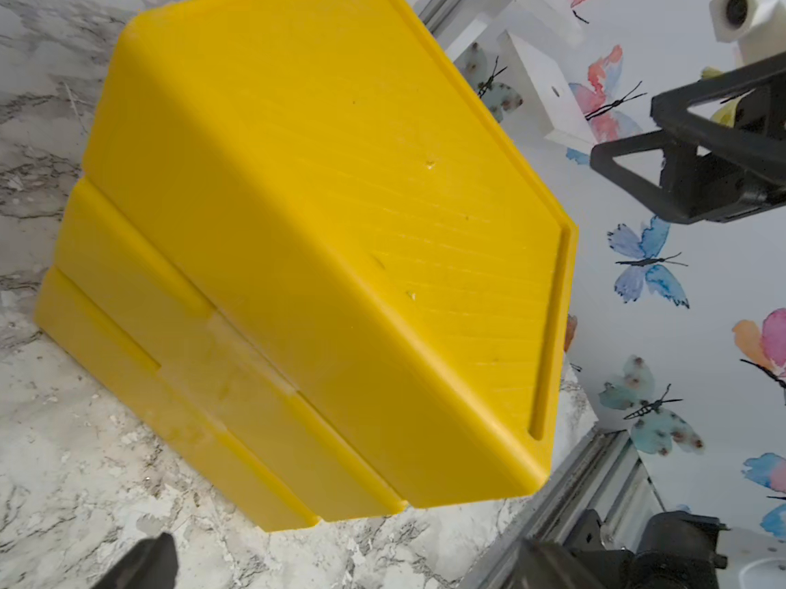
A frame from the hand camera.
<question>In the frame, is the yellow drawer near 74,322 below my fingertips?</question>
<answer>No</answer>
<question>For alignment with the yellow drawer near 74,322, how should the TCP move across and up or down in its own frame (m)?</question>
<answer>Left: 0.155 m, down: 0.043 m</answer>
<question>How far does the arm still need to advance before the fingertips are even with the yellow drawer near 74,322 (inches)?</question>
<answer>6.6 in</answer>
